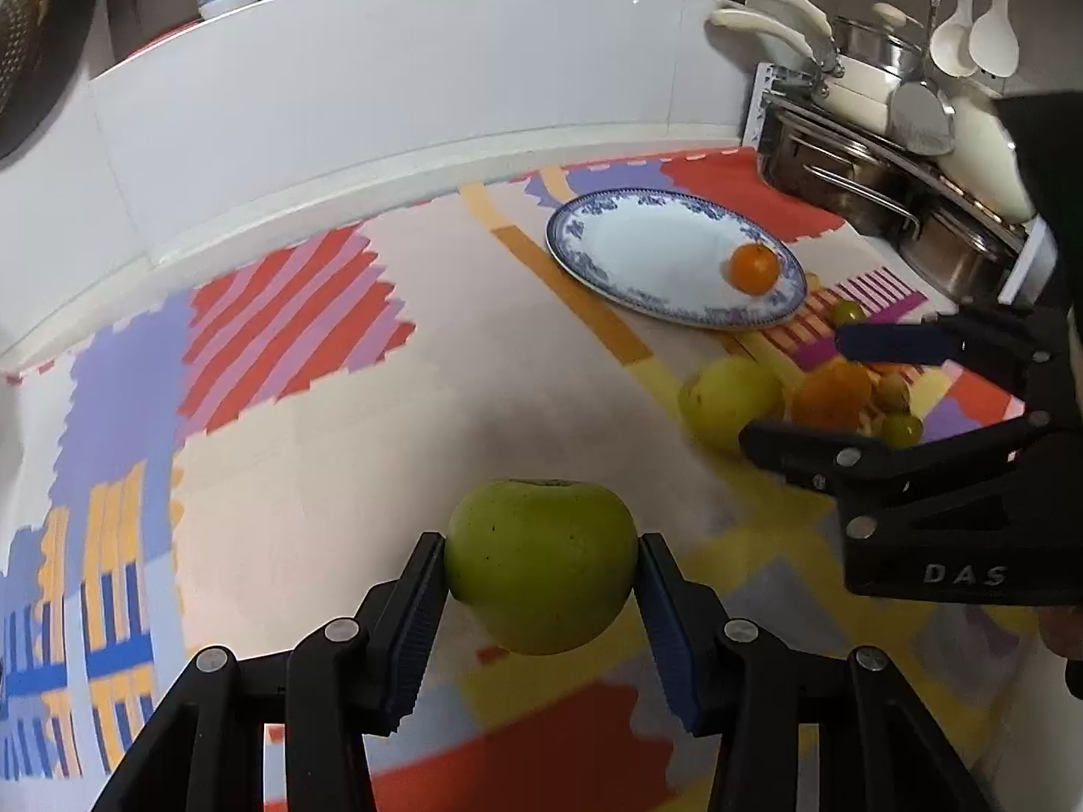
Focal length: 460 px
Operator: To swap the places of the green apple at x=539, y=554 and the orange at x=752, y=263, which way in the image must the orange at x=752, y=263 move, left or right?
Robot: Left.
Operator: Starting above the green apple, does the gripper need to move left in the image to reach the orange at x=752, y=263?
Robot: No.
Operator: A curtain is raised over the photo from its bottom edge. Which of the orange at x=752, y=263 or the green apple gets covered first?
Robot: The green apple.
